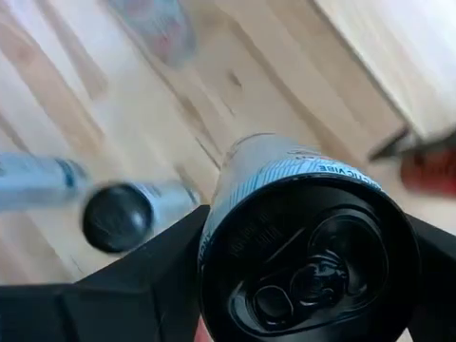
the black lid seen at <118, 213> grip opening:
50 mm
the black-topped can seen at <308, 262> z distance from camera:
73 mm
